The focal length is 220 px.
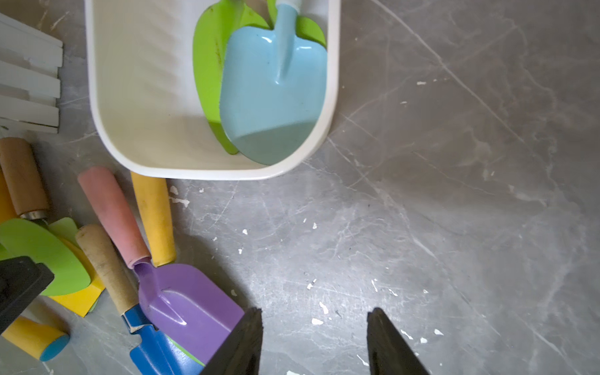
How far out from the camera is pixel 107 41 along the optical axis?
0.16m

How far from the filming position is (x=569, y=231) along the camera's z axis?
146mm

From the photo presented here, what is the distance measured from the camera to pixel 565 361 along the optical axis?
14.9 cm

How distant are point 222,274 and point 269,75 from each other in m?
0.17

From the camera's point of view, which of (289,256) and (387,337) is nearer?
(387,337)

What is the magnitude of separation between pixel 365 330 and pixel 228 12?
25.6 centimetres

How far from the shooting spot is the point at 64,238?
0.24m

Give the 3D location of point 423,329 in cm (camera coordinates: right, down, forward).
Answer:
(9.9, 10.6, 17.2)

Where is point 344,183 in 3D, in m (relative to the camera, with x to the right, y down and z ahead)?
(0.037, -0.003, 0.183)

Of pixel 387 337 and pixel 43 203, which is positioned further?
pixel 43 203

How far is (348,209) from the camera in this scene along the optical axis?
18.3 cm

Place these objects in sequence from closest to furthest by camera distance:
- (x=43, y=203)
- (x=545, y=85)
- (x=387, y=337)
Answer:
(x=387, y=337), (x=545, y=85), (x=43, y=203)

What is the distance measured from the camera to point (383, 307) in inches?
7.04

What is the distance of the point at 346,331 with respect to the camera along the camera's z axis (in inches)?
7.37

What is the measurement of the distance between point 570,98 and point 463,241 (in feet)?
0.37

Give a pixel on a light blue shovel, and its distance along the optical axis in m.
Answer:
(274,92), 0.172 m

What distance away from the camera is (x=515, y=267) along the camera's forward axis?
15.5 centimetres

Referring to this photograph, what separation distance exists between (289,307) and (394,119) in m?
0.17
